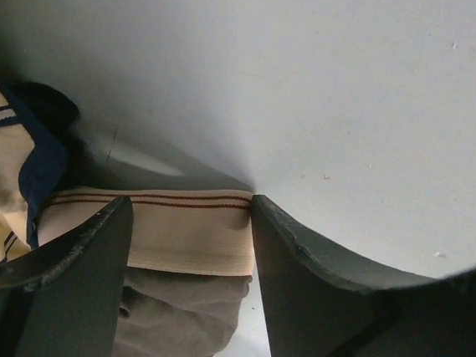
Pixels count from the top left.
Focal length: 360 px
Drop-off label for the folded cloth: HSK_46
Question: How far would the fingers have to move in a straight line to touch the spot @ (188, 232)? Report lengths in cm.
Answer: The fingertips are 1.2 centimeters from the spot @ (188, 232).

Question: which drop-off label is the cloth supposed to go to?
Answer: HSK_46

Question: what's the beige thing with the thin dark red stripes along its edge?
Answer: It's a band of fabric, part of a cloth item or garment.

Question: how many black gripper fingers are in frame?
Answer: two

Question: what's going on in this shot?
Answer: A black two-finger gripper is positioned over a fabric item with a striped band, lying on a plain pale surface.

